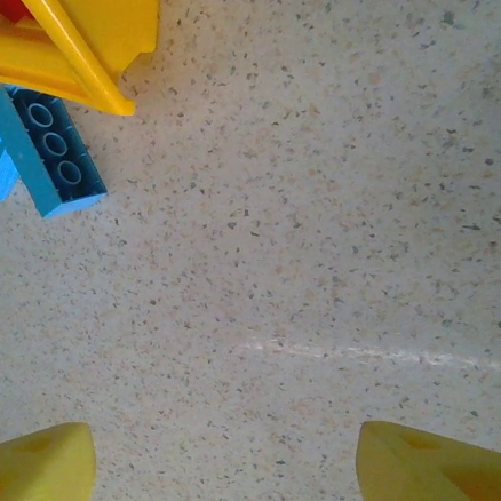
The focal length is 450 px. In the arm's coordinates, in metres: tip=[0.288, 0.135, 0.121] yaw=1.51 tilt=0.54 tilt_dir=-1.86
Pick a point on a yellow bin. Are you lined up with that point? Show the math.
Yellow bin: at (72, 53)
Where the gripper would land: (362, 281)
Offset right in the picture ≈ -0.089 m
Offset up in the picture ≈ 0.086 m
Picture right, in the arm's axes = (cos(yaw), sin(yaw)) = (cos(1.51), sin(1.51)) = (0.061, 0.998)
Picture up, in the arm's axes = (-sin(yaw), cos(yaw)) = (-0.998, 0.061)
Move = offset right × picture right + offset up × picture up = -0.089 × (0.061, 0.998) + 0.086 × (-0.998, 0.061) = (-0.091, -0.084) m
Target = tip + move = (0.288, 0.135) + (-0.091, -0.084) = (0.197, 0.051) m
Distance to move = √((-0.091)² + (-0.084)²) = 0.124 m
Lined up (within 0.02 m)? 0.124 ≥ 0.02, so no
